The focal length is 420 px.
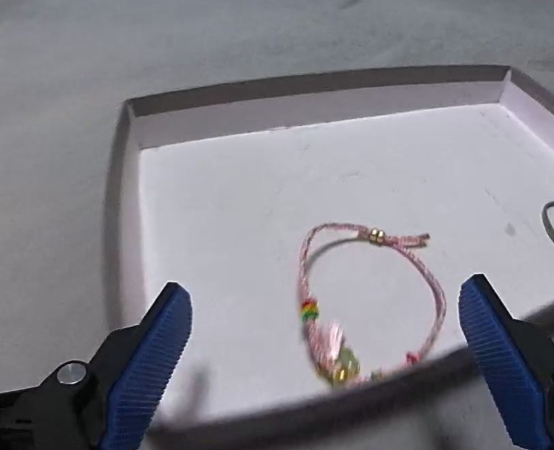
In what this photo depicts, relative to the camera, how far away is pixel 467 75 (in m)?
0.278

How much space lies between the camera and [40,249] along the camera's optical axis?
0.199m

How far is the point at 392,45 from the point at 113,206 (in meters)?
0.337

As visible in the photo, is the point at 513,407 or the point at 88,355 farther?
the point at 88,355

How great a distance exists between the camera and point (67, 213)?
217 mm

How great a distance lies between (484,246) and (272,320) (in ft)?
0.377

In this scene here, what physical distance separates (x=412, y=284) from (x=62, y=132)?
0.254 meters

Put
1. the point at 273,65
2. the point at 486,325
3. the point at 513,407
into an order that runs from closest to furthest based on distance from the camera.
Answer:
the point at 513,407
the point at 486,325
the point at 273,65

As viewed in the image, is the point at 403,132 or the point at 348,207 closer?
the point at 348,207

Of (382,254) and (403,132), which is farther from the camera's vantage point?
(403,132)

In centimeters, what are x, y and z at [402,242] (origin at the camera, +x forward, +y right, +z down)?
(20.1, 6.2, 0.9)

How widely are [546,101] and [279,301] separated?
24.7 centimetres

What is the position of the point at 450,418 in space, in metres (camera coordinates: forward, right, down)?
(0.140, 0.064, 0.077)

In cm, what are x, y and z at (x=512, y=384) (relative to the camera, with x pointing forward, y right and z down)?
(7.7, 5.0, 3.7)

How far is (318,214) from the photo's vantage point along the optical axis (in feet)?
0.709

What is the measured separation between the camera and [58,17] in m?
0.462

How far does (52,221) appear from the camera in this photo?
21.2 cm

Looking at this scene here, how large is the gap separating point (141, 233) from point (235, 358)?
82 millimetres

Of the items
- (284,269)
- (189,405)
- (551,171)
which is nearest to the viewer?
(189,405)

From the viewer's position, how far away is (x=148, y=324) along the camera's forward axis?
9.9 cm

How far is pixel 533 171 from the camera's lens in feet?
0.793

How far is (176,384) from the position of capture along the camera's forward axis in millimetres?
151

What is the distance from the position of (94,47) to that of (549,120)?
1.408 feet
